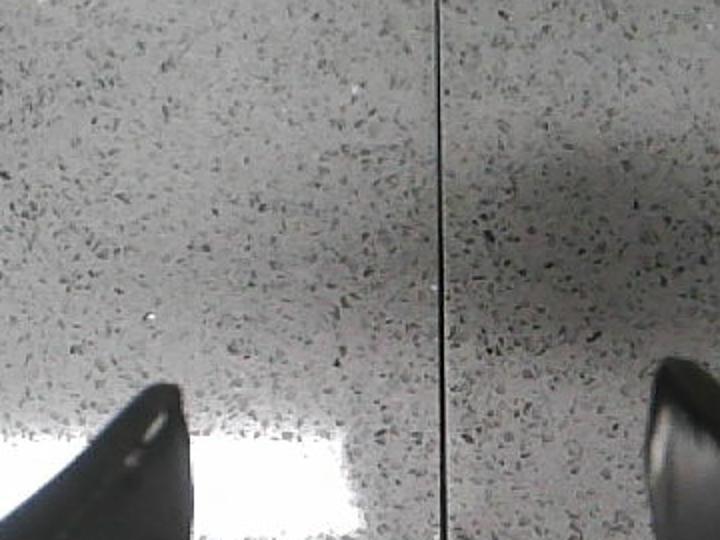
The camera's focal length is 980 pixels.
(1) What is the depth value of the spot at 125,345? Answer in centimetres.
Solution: 27.6
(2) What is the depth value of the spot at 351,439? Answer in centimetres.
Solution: 27.5
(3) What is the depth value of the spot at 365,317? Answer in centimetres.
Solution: 27.5
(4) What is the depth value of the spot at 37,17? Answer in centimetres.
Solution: 27.6
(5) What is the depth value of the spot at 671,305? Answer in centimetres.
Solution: 27.4
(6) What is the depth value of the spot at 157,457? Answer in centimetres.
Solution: 10.0
